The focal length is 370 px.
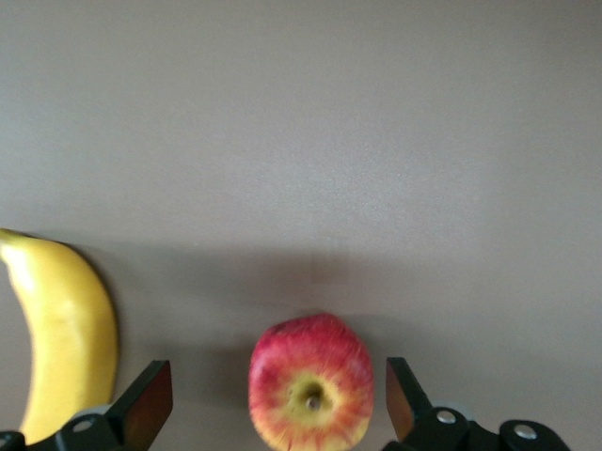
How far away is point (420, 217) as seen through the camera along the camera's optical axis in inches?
9.04

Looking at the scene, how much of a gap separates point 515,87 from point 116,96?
0.822 feet

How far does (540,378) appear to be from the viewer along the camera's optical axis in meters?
0.233

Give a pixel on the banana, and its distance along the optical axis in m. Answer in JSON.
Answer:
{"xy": [66, 329], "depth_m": 0.210}

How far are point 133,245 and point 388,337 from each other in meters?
0.176

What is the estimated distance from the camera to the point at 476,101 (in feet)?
0.736

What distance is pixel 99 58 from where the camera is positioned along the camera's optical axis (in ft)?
0.751

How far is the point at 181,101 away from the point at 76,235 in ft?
0.364

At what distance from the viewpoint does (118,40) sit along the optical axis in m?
0.228

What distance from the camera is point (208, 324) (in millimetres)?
237

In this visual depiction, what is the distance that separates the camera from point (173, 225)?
0.768 feet

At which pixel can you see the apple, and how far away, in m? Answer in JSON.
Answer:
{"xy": [310, 385], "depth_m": 0.191}

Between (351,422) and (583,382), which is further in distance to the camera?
(583,382)

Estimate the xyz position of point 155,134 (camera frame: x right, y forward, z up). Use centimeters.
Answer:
(-9.4, 23.1, 6.0)

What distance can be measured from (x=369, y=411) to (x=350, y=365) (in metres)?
0.026

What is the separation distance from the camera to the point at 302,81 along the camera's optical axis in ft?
0.743

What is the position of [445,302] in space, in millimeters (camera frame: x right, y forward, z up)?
(90, 232, -46)

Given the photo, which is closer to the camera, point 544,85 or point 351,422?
point 351,422

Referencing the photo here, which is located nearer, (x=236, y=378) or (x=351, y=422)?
(x=351, y=422)
